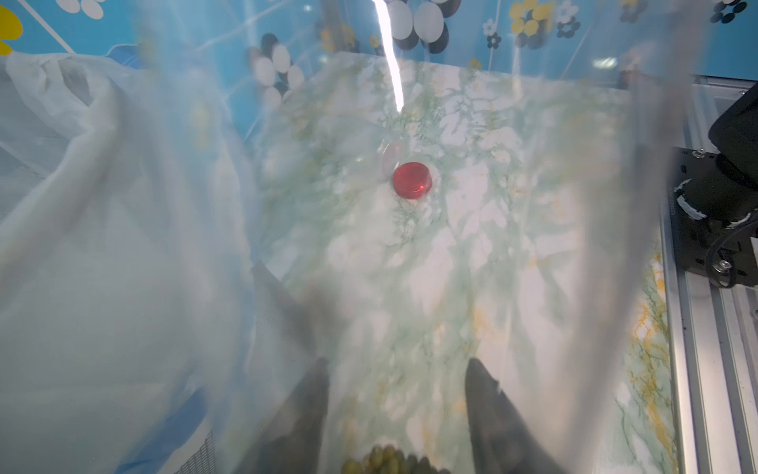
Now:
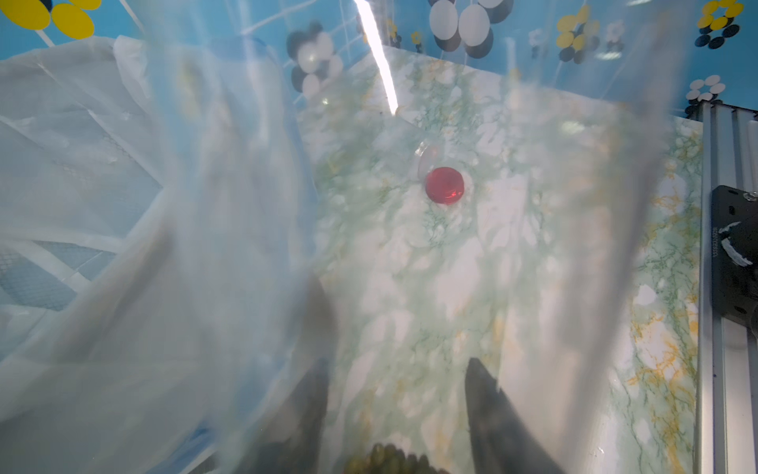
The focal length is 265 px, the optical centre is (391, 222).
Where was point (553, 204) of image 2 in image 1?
[520, 185]
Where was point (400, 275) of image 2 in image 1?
[374, 275]
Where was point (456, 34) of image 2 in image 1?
[413, 33]
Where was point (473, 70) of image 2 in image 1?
[432, 65]
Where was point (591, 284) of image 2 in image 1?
[563, 257]
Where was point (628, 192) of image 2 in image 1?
[590, 165]
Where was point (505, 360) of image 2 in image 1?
[484, 344]
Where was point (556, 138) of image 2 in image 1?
[517, 121]
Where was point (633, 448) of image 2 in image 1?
[617, 414]
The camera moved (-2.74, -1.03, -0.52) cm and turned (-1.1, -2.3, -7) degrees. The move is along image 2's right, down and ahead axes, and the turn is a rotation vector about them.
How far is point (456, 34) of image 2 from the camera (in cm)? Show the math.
Same point in image 1: (413, 33)
Lens distortion: small, but non-square pixels can throw off triangulation
Depth ≈ 64.8 cm
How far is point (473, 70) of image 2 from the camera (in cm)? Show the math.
Same point in image 1: (432, 65)
Lens distortion: small, but non-square pixels can throw off triangulation
Depth ≈ 62.0 cm
